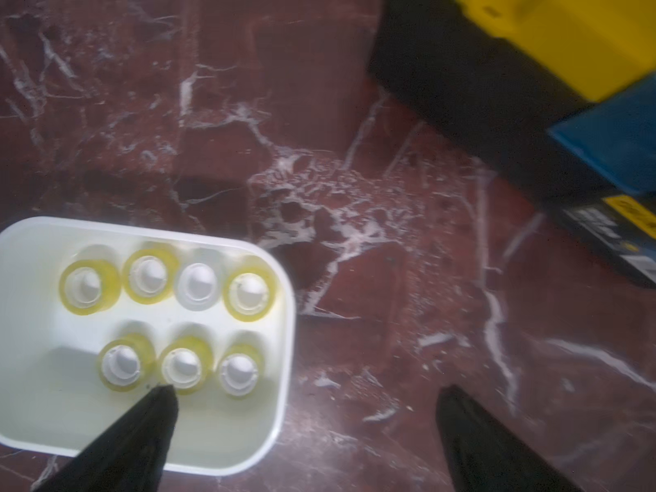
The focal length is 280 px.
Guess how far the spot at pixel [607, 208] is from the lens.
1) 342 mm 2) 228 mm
2

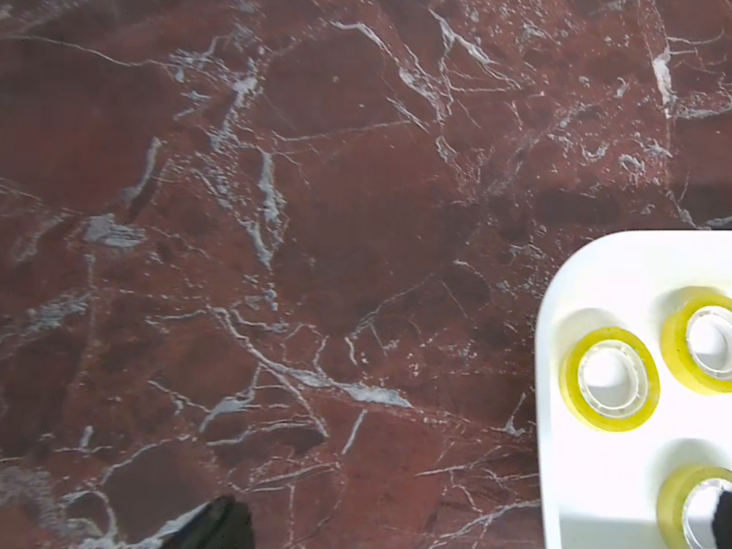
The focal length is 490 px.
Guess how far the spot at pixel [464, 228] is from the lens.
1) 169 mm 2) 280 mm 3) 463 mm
2

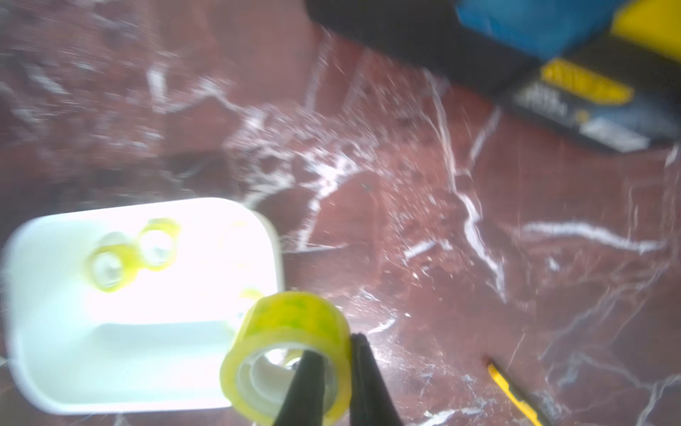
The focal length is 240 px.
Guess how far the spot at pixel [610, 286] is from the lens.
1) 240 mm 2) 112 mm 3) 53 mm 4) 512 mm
1

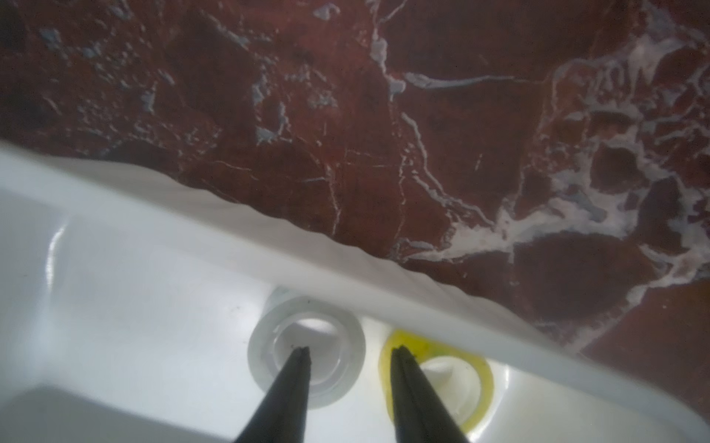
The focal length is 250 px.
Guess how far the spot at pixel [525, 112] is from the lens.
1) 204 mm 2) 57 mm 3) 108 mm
3

